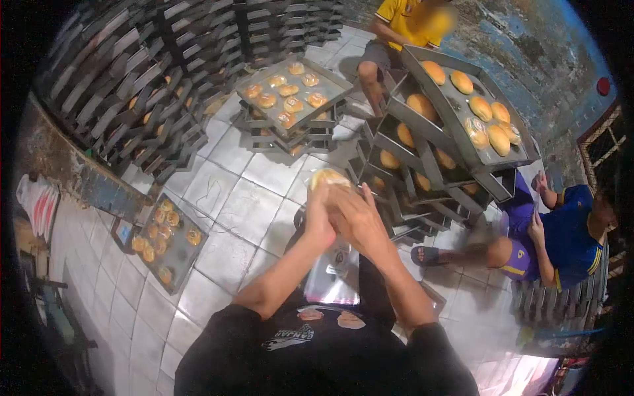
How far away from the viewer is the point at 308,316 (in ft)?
1.19

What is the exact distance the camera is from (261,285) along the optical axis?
1.170 ft

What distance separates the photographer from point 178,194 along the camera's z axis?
39.91 inches

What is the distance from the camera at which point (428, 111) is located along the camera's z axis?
1.485 feet

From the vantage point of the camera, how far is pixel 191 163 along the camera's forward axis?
108.7 cm

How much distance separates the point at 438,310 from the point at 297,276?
2.817 feet

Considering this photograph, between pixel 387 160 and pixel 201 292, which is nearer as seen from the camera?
pixel 387 160

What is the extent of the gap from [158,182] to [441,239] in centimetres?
181.0

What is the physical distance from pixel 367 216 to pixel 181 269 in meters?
1.07

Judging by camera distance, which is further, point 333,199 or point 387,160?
point 387,160

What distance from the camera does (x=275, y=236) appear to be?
1.02 meters

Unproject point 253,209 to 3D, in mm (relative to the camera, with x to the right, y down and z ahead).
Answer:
(-377, 79, 1051)

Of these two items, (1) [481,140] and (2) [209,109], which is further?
(2) [209,109]

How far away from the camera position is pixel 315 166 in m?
1.17

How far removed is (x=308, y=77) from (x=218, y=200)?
0.85 meters

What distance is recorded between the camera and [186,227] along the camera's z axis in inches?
37.07

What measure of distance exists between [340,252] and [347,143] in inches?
34.42

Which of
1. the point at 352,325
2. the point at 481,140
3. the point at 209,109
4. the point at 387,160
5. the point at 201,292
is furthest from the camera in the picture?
the point at 209,109

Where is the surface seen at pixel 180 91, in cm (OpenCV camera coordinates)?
(-78.0, -56.3, 79.2)

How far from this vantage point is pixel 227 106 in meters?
1.28

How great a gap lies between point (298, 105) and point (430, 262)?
111.1 cm

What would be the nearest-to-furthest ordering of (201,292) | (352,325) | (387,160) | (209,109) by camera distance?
(352,325)
(387,160)
(201,292)
(209,109)

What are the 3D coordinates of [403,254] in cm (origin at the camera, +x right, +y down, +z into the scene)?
(44.8, 33.2, 104.2)
